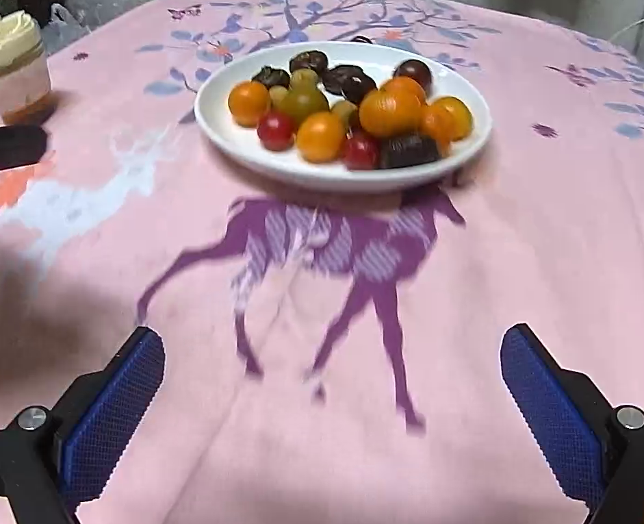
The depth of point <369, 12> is 0.554 m.
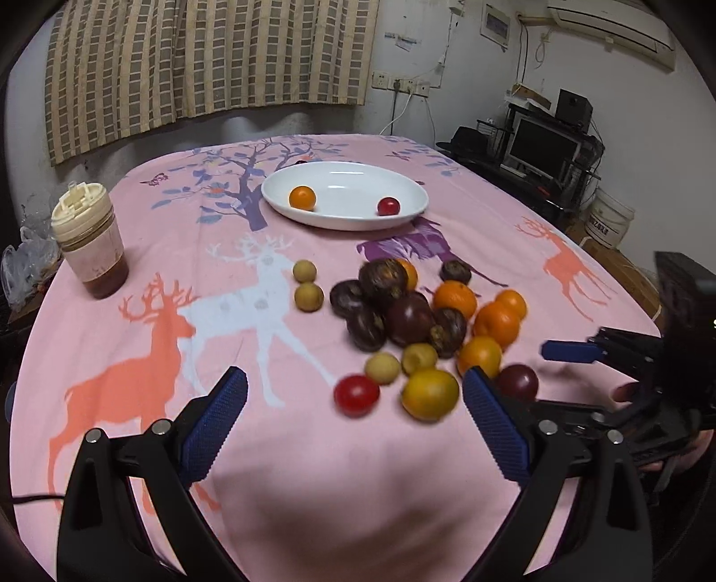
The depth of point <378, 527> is 0.121 m.
